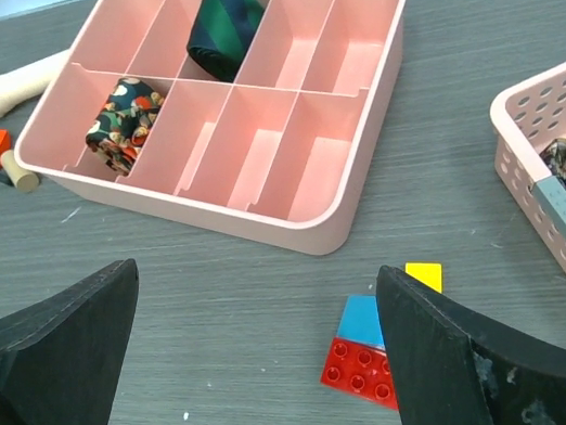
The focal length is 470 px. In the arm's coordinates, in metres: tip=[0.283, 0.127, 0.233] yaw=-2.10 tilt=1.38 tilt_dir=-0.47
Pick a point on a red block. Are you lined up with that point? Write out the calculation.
Red block: at (357, 371)
Going straight down, the gripper lands at: (348, 373)
Offset right in the image ≈ 0.005 m
Offset up in the image ≈ 0.001 m
Image right, in the arm's axes = (cos(yaw), sin(yaw)) = (cos(-2.10), sin(-2.10)) = (-0.505, -0.863)
Image up, in the arm's axes = (-sin(yaw), cos(yaw)) = (0.863, -0.505)
Move = offset right · image right + offset up · image up = 0.005 · (-0.505, -0.863) + 0.001 · (0.863, -0.505) = (-0.002, -0.005) m
New position = tip + move = (0.283, 0.127) + (-0.002, -0.005) = (0.281, 0.122) m
Distance to move = √((-0.002)² + (-0.005)²) = 0.005 m
Lined up (within 0.02 m)? 0.005 < 0.02, so yes
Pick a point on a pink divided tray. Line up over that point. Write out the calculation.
Pink divided tray: at (252, 167)
Going straight down, the gripper lands at: (348, 373)
Offset right in the image ≈ -0.077 m
Offset up in the image ≈ 0.190 m
Image right, in the arm's axes = (cos(yaw), sin(yaw)) = (cos(-2.10), sin(-2.10)) = (-0.505, -0.863)
Image up, in the arm's axes = (-sin(yaw), cos(yaw)) = (0.863, -0.505)
Move = offset right · image right + offset up · image up = -0.077 · (-0.505, -0.863) + 0.190 · (0.863, -0.505) = (0.203, -0.029) m
New position = tip + move = (0.283, 0.127) + (0.203, -0.029) = (0.486, 0.098) m
Distance to move = √(0.203² + (-0.029)²) = 0.205 m
Lined up already (within 0.02 m)? 0.205 ≥ 0.02, so no
